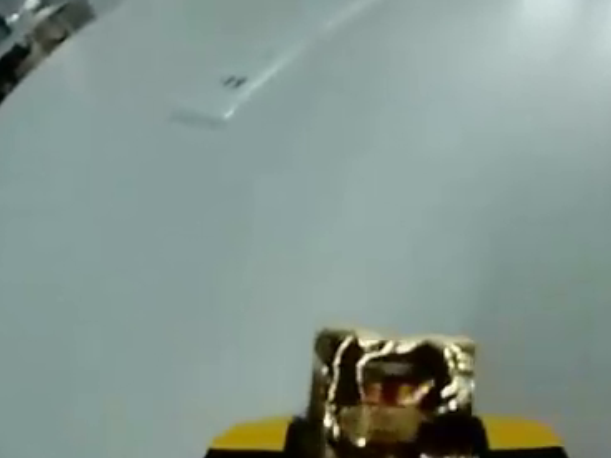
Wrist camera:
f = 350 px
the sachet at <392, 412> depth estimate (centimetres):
10.4
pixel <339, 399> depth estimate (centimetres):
11.2
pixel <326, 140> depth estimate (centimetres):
19.9
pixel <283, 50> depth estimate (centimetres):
27.1
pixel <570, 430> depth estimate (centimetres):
9.4
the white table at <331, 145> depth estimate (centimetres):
19.6
